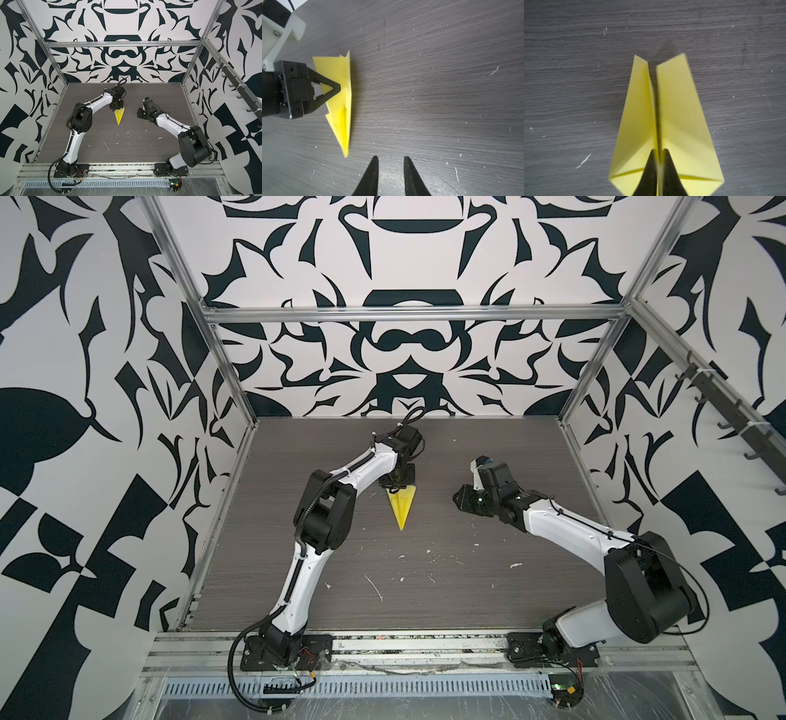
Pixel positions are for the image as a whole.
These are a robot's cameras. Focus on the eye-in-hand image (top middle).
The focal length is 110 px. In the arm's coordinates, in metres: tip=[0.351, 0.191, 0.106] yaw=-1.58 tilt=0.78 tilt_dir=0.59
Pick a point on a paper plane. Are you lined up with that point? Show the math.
Paper plane: pixel (341, 119)
Where the gripper would land if lowered straight down: (418, 141)
Gap right in the image ≈ -0.162 m
Gap up in the image ≈ 0.032 m
Image right, in the arm's axes = (cos(yaw), sin(yaw)) = (cos(-1.58), sin(-1.58)) = (-0.009, -1.000)
Image up, in the arm's axes = (-sin(yaw), cos(yaw)) = (1.000, -0.009)
Move = gap right * image right + gap up * image up = -0.162 * (-0.009, -1.000) + 0.032 * (1.000, -0.009) = (0.033, 0.162) m
Target = tip + move = (0.351, 0.191) + (0.033, 0.162) = (0.384, 0.353) m
Distance to move = sqrt(0.033^2 + 0.162^2) = 0.165 m
Lined up (within 0.02 m)? 0.165 >= 0.02, so no
